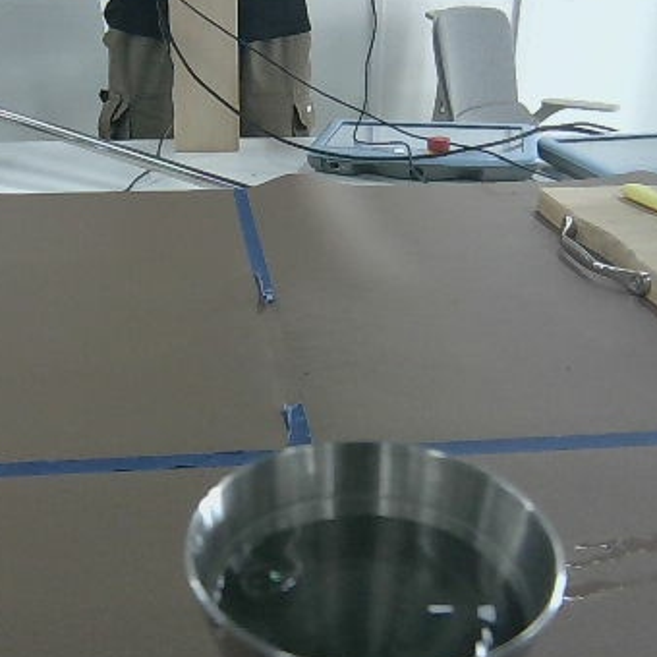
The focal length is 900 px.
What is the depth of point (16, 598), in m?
0.279
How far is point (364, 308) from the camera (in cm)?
49.3
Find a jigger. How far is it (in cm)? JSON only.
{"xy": [373, 582], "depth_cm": 15.8}
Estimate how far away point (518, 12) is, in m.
2.583
